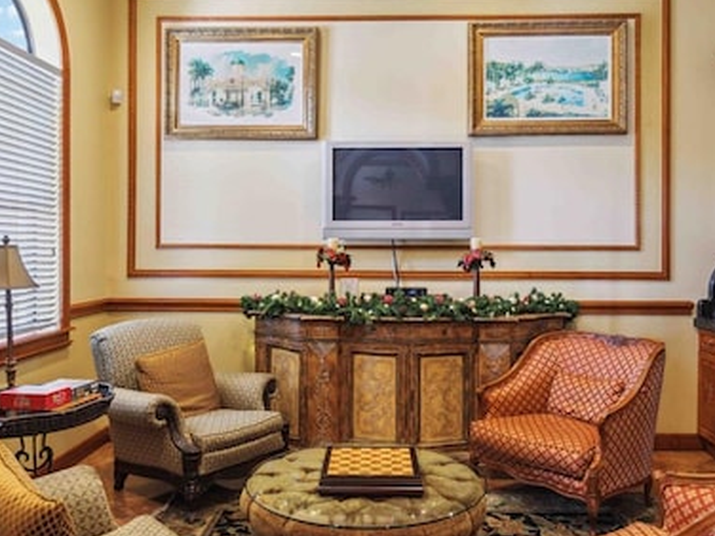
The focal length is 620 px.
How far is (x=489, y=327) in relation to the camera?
12.6ft

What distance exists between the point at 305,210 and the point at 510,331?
1650mm

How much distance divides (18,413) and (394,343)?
2.07 metres

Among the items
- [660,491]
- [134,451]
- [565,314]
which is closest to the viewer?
[660,491]

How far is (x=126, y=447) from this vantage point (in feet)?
11.2

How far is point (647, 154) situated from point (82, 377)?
411 centimetres

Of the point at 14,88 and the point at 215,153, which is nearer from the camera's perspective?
the point at 14,88

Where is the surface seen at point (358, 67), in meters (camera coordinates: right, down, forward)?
(0.01, -1.42, 4.37)

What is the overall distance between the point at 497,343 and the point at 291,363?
1.29m

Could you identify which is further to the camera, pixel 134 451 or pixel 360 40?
pixel 360 40

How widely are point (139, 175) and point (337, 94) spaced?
5.05ft

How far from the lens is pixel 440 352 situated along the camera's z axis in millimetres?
3857

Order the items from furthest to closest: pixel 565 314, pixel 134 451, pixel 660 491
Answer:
pixel 565 314, pixel 134 451, pixel 660 491

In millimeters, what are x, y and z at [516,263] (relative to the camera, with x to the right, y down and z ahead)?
(1113, -35, 4344)

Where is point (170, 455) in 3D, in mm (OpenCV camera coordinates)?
(-965, 965, 3226)

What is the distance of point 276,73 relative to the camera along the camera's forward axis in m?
4.37

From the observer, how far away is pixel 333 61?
4.38 metres

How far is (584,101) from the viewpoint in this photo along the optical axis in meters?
4.28

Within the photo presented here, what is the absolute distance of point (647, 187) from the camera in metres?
4.29

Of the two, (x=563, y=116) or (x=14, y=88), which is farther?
(x=563, y=116)

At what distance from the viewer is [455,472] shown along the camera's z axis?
8.52 ft

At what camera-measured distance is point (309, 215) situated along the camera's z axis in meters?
4.42

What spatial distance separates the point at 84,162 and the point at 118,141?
0.39m
